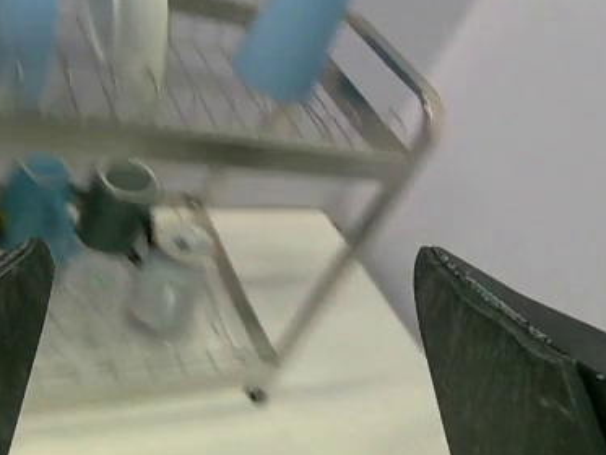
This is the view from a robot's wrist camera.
1. Locate a tumbler and estimate the distance from the camera (meters).
(294,21), 0.55 metres
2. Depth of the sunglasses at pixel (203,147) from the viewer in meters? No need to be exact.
No sunglasses in view
3. At what distance from the camera does the rack at pixel (194,140) appear in meters? No need to be exact.
About 0.43 metres
